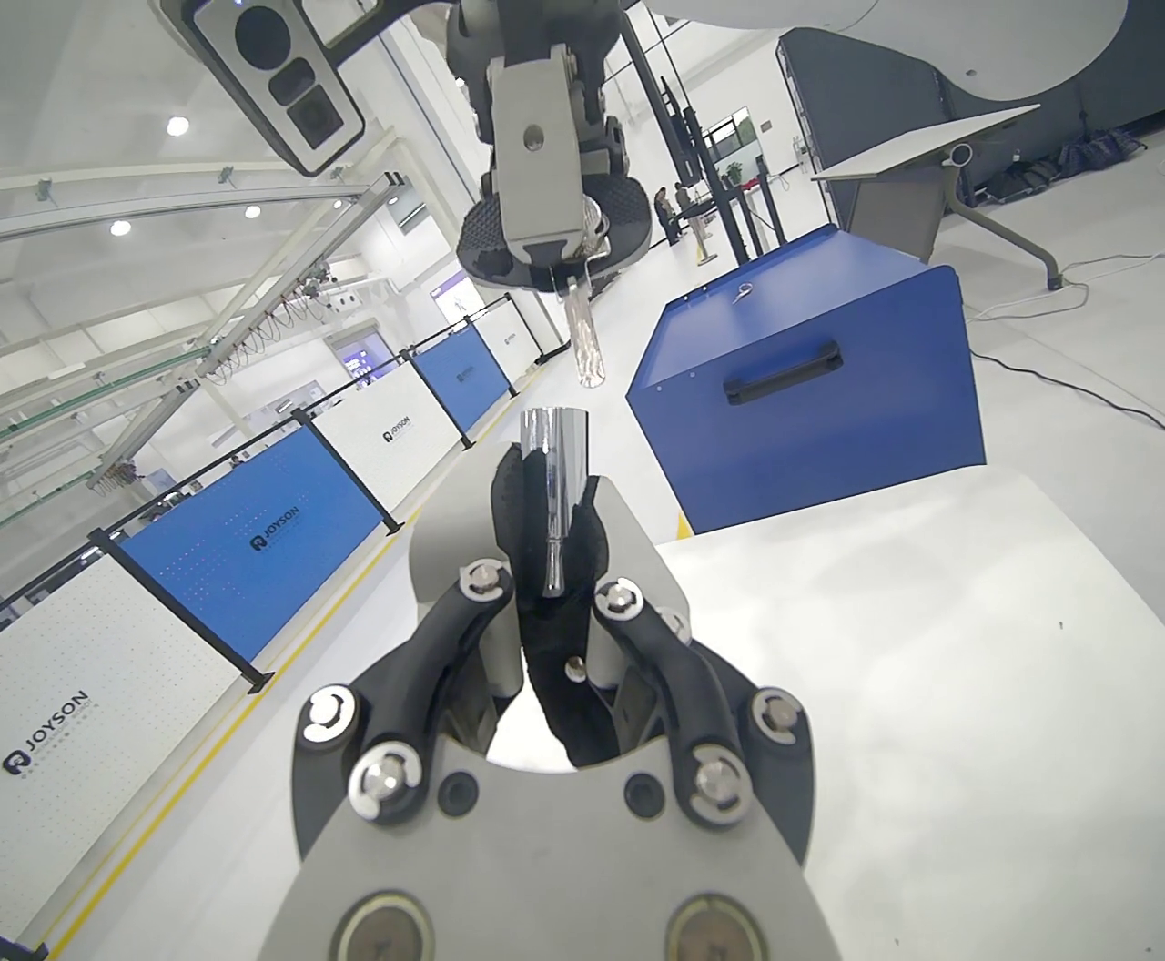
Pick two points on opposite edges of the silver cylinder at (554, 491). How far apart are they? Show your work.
Real span ≈ 5.1 cm
Opposite edges: (554, 408), (554, 596)
Span in the image = 596 - 408 = 188 px
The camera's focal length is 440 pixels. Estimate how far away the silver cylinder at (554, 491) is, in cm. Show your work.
Distance = focal length * real span / span in the image = 440 * 5.1 / 188 = 11.9 cm
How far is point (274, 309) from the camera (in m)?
5.871
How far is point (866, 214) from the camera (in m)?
2.224
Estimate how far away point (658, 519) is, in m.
1.807
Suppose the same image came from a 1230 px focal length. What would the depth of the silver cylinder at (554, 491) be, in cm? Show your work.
Distance = focal length * real span / span in the image = 1230 * 5.1 / 188 = 33.4 cm
